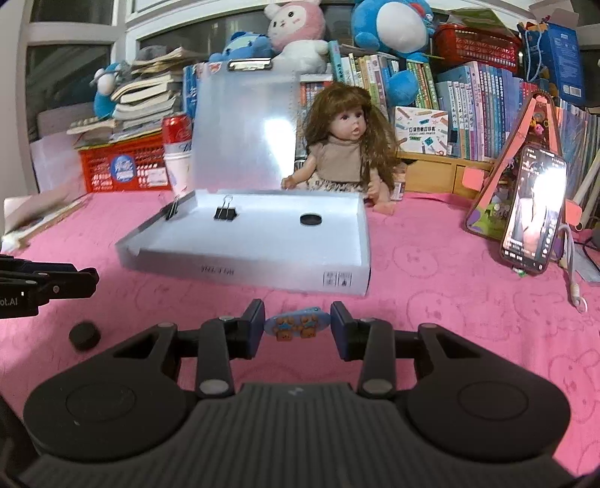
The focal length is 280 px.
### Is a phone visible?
Yes.

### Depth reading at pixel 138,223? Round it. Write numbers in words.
Eighteen inches.

